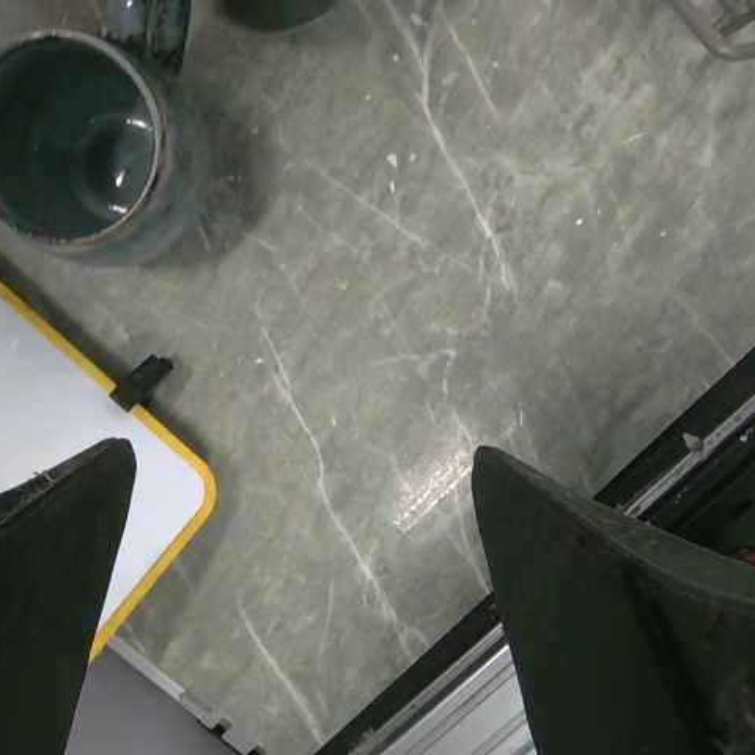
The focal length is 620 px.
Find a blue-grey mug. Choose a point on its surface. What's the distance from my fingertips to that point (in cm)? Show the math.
Where the fingertips would meet: at (311, 459), depth ≈ 14.9 cm
Blue-grey mug: at (85, 148), depth ≈ 31.0 cm
Ahead = object depth - fingertip depth = 31.0 - 14.9 = 16.1 cm
Right of the fingertips ≈ -11.3 cm
Down from the fingertips ≈ -13.7 cm
Distance = √(ahead² + right² + down²) = √(16.1² + (-11.3)² + (-13.7)²) = 24.0 cm
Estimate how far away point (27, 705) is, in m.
0.097
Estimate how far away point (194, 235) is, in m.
0.326
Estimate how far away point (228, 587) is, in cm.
36.5
